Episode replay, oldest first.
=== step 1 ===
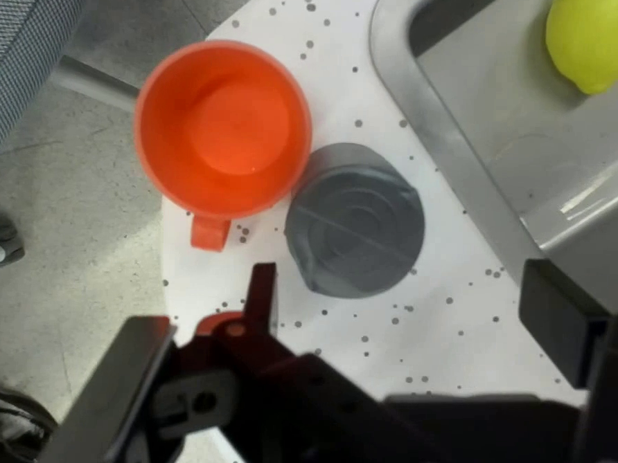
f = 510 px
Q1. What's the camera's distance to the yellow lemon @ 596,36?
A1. 9in.

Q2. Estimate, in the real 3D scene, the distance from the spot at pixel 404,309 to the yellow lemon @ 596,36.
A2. 6in.

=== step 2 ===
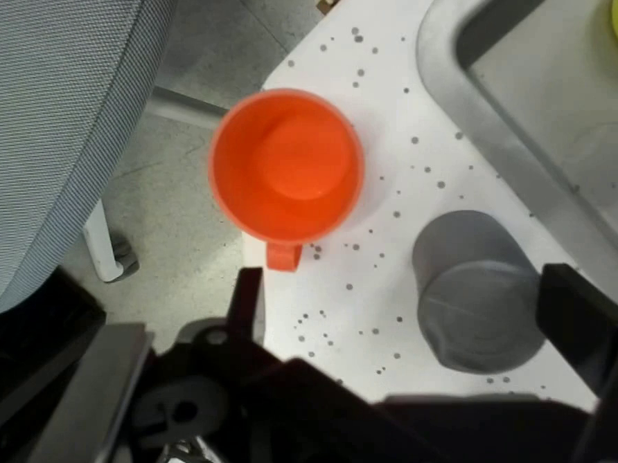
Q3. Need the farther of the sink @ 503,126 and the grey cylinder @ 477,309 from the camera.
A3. The sink.

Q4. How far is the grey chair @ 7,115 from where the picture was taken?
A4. 14in.

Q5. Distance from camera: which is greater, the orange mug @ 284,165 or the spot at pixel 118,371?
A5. The orange mug @ 284,165.

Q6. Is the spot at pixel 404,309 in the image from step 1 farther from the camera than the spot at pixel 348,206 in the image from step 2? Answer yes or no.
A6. Yes.

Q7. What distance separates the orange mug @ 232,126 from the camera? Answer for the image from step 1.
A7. 8in.

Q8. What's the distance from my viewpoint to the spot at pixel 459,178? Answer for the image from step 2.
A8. 8in.

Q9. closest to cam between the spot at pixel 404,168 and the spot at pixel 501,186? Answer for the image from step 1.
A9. The spot at pixel 404,168.

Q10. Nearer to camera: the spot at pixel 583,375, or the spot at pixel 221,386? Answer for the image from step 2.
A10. The spot at pixel 221,386.

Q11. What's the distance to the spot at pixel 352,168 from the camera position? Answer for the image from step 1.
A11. 7in.

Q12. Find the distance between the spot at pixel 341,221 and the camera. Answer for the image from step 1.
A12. 7in.

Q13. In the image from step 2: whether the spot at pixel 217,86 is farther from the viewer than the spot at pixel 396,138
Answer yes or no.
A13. Yes.

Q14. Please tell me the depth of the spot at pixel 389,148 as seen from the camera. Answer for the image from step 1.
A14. 8in.

